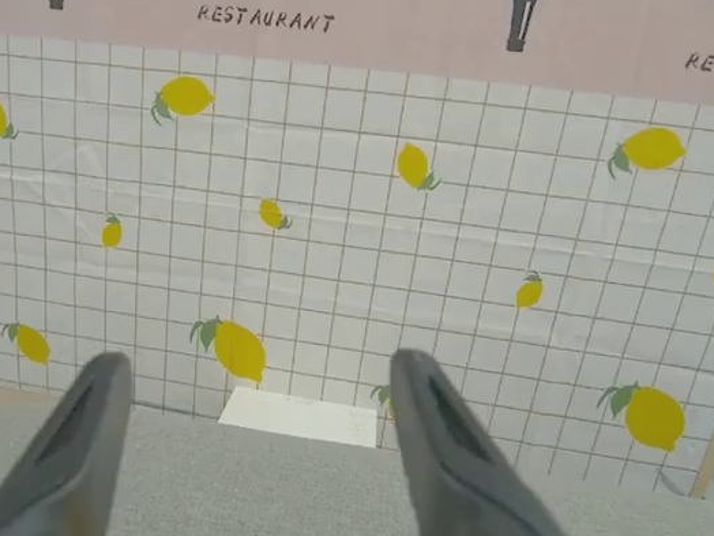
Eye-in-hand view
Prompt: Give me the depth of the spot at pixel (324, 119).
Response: 34.5 inches.

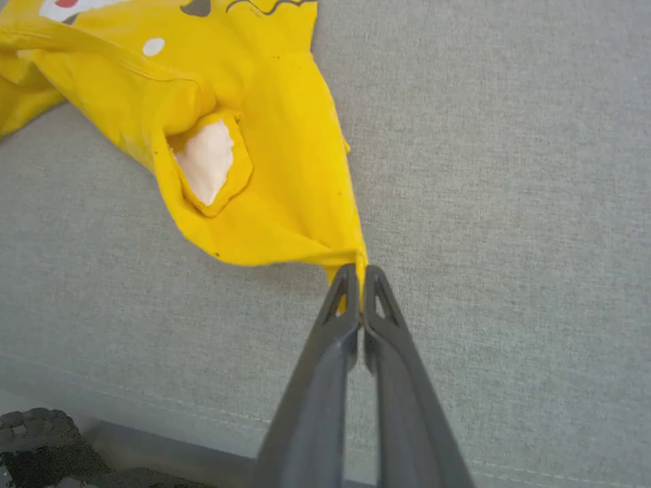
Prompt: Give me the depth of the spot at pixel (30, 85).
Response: 9.2 inches.

